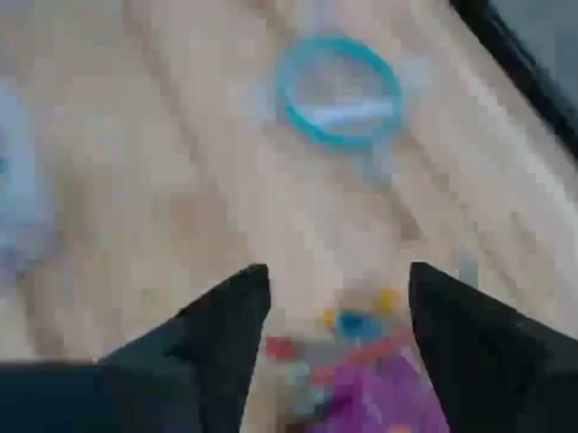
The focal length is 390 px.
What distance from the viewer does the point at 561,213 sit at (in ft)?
0.900

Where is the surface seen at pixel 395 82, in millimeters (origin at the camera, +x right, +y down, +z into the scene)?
(82, -103, 298)

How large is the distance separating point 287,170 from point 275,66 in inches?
3.35

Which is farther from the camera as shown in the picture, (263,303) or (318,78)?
(318,78)

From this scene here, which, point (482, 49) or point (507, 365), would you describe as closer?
point (507, 365)

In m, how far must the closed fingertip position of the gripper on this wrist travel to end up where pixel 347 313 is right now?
0.121

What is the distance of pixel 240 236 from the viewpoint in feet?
0.769

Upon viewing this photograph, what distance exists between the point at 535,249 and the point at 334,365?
6.44 inches

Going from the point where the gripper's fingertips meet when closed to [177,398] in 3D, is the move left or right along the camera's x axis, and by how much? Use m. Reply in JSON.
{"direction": "left", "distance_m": 0.029}

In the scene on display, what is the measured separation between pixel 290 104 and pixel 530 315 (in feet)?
0.690

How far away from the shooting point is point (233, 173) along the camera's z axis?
249 mm

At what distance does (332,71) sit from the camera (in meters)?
0.292

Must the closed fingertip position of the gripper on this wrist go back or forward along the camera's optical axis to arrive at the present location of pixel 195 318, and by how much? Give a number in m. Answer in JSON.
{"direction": "back", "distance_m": 0.035}

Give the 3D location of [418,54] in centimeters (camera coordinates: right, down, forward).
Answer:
(10.5, -13.1, 31.3)

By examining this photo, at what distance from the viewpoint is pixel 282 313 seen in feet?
0.722

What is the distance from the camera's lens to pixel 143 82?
0.267 m

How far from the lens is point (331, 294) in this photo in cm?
22.7

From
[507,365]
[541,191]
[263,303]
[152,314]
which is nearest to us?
[507,365]

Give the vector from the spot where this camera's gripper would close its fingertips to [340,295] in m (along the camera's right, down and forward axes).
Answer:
(0.014, 0.027, 0.119)

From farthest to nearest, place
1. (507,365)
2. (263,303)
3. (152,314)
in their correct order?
(152,314)
(263,303)
(507,365)

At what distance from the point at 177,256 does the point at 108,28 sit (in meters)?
0.178

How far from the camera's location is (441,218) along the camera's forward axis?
0.258 metres

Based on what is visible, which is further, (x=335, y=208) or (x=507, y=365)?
(x=335, y=208)

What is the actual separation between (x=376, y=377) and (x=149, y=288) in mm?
129

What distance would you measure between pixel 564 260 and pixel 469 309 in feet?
0.790

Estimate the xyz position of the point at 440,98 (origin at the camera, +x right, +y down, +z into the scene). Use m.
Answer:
(0.117, -0.092, 0.299)

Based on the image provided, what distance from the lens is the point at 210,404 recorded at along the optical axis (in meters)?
0.060
